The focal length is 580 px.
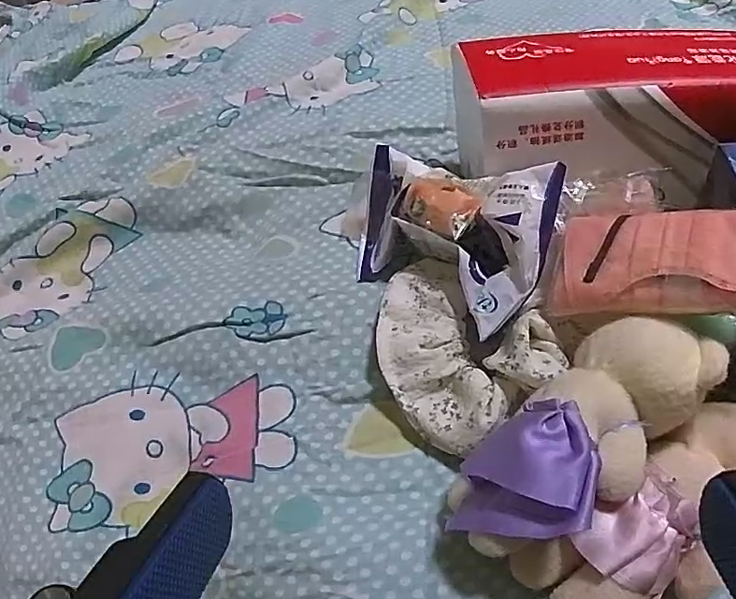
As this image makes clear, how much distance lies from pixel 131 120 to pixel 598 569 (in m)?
0.401

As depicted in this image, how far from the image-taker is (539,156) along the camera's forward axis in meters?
0.229

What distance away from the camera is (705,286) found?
161mm

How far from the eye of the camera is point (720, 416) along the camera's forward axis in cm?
16.3

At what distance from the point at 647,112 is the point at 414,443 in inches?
6.57

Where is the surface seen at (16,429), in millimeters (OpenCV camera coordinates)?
(-171, 59, 233)

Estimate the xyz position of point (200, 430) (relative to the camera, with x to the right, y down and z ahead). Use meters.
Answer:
(-0.071, 0.054, 0.230)

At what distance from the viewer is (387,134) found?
331 millimetres

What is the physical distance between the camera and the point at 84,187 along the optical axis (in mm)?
326

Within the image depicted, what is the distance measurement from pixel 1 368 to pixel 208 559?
0.220 metres

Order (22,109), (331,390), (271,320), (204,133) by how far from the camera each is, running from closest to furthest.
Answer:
(331,390) → (271,320) → (204,133) → (22,109)

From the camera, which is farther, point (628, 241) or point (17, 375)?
point (17, 375)

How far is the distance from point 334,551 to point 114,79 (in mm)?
418

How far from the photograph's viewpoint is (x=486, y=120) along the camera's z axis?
220mm

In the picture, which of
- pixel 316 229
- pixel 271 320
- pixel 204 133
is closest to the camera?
pixel 271 320

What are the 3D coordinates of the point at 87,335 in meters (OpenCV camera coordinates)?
(-0.140, 0.017, 0.261)

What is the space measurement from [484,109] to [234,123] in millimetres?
192

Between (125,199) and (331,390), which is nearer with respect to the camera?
(331,390)

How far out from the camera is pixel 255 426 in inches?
8.96

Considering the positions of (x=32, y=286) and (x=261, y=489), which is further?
(x=32, y=286)

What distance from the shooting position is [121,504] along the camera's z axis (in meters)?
0.213

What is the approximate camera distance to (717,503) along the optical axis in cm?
9.1
